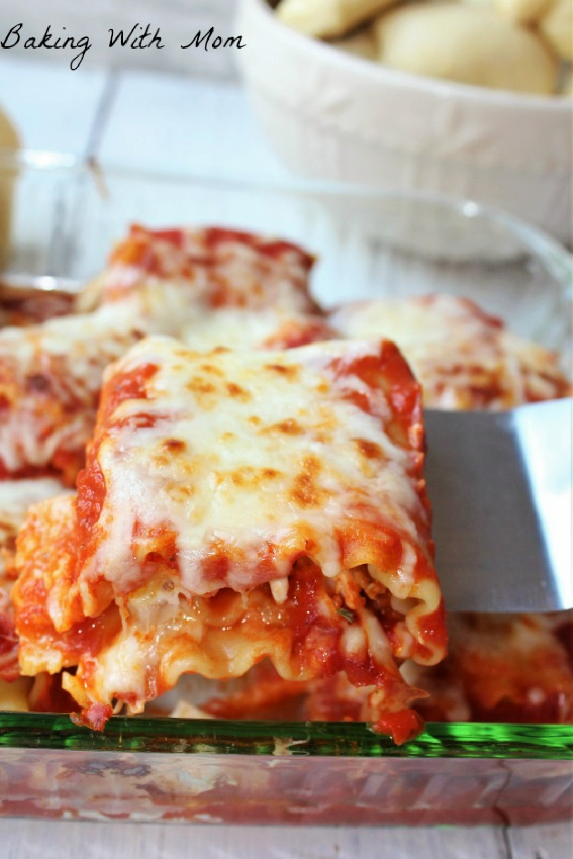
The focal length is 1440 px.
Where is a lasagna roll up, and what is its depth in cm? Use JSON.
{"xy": [241, 529], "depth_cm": 28.1}
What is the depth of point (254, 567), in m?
0.280
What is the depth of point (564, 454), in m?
0.335
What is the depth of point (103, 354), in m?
0.373
